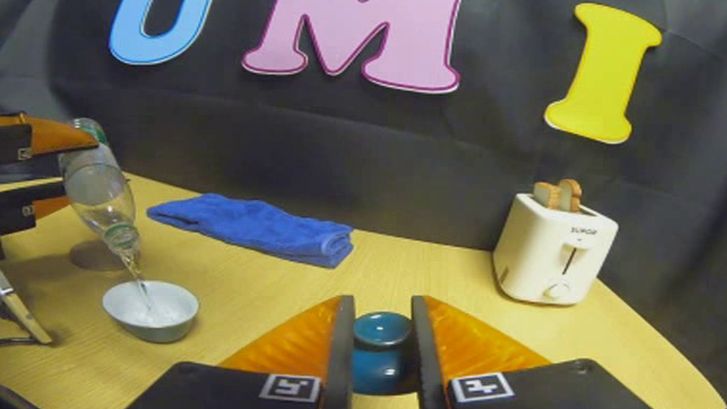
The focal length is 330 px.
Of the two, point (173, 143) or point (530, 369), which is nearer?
point (530, 369)

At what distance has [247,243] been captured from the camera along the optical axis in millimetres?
455

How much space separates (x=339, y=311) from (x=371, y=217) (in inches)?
19.00

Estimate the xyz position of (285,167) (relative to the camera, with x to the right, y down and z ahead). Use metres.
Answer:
(-0.147, -0.078, 0.602)

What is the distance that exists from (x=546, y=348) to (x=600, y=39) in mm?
583

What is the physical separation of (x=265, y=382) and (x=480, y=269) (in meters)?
0.498

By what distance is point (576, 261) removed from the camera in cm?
35.8

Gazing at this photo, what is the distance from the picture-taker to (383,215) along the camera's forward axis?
1.984 ft

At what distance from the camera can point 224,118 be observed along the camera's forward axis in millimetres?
586

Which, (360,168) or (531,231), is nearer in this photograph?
(531,231)

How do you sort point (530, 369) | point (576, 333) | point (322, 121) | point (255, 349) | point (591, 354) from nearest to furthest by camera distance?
point (530, 369) → point (255, 349) → point (591, 354) → point (576, 333) → point (322, 121)

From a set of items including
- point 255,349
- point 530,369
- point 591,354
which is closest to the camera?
point 530,369

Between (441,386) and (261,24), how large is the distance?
2.110ft

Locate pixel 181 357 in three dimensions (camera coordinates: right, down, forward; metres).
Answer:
(-0.154, 0.146, 0.205)

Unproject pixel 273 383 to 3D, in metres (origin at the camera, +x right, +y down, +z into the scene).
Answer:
(-0.024, 0.052, 0.068)

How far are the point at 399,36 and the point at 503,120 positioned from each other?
23.8 cm

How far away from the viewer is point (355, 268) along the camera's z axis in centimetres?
45.6

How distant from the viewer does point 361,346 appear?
0.116m

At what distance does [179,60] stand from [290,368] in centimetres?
73.5

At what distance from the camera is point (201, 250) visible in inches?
16.36

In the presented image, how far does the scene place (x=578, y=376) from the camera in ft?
0.191

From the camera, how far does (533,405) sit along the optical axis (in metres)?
0.052

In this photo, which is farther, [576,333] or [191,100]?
[191,100]
